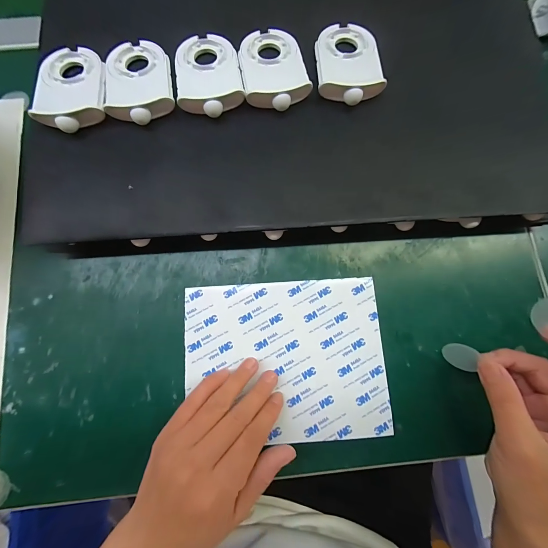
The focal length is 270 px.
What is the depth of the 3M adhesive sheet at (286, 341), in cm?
23.9
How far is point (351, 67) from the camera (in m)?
0.24
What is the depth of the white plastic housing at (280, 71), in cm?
24.9
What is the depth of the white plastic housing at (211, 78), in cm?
24.6
